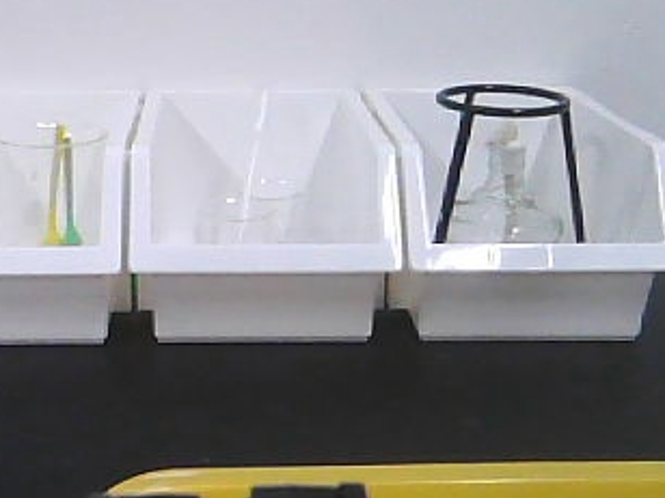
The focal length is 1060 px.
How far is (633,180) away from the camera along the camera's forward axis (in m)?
0.670

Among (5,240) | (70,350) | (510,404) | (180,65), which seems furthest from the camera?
(180,65)

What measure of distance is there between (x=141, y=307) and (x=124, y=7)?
254 mm

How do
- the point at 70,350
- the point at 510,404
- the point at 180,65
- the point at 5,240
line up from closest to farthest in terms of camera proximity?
the point at 510,404
the point at 70,350
the point at 5,240
the point at 180,65

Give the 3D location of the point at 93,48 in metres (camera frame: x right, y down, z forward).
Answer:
(-0.173, -0.146, 0.773)

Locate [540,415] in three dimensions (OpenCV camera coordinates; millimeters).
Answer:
(107, 87, 564)

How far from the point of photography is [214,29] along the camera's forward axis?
0.780m

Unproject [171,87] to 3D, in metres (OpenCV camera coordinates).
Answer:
(-0.118, -0.119, 0.789)

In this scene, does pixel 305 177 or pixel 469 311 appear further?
pixel 305 177

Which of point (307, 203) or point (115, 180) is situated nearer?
point (115, 180)

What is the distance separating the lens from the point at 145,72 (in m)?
0.783

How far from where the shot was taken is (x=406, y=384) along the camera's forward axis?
23.23 inches

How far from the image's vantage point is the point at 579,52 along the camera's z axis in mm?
819

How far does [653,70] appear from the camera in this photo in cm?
83.0

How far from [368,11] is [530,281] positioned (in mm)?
266

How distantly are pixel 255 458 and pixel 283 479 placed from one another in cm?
7.9

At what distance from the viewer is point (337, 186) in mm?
726

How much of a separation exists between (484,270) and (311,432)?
0.470ft

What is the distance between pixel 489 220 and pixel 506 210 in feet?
0.048

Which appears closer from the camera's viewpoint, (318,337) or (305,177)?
(318,337)

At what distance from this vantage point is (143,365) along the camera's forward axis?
1.965ft

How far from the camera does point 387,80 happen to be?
2.653 feet

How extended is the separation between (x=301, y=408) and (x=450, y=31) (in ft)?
1.172
